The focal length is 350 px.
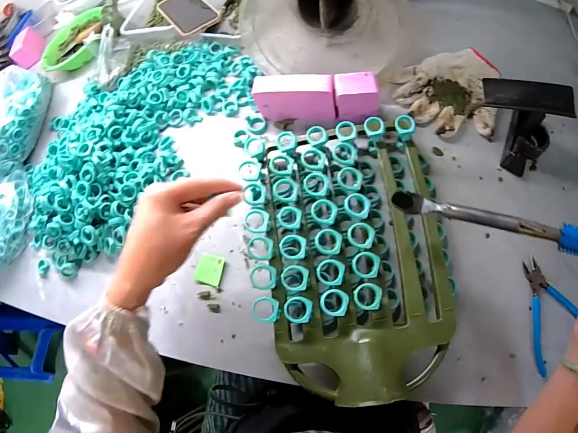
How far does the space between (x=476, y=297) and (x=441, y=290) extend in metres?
0.081

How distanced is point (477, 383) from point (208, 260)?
1.270 ft

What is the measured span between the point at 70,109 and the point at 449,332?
794 millimetres

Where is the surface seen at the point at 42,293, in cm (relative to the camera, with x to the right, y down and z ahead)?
(-44.1, 12.5, 49.7)

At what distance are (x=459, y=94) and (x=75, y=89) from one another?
2.502ft

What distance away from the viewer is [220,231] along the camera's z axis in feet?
1.529

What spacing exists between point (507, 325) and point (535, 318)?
44mm

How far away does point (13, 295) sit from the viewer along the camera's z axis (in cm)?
49.8

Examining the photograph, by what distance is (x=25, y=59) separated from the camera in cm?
72.2

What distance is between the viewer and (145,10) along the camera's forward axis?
694 millimetres

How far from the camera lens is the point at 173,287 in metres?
0.453

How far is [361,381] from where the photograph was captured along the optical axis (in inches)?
12.33

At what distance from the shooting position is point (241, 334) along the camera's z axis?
1.364 feet

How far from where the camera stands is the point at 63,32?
672 millimetres

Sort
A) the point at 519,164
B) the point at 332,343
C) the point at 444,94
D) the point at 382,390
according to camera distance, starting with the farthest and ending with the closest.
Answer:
the point at 444,94
the point at 519,164
the point at 332,343
the point at 382,390

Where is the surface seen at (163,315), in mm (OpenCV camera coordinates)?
(-172, 134, 441)

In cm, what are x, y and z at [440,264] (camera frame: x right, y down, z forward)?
(16.9, 4.8, 35.7)

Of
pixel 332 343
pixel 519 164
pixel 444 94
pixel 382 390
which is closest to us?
pixel 382 390

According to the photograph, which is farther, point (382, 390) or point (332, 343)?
point (332, 343)

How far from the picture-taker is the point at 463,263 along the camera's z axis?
400 millimetres

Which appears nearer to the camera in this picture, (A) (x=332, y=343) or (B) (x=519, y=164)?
(A) (x=332, y=343)

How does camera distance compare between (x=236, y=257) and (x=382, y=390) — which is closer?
(x=382, y=390)

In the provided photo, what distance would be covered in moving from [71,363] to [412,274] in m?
0.357
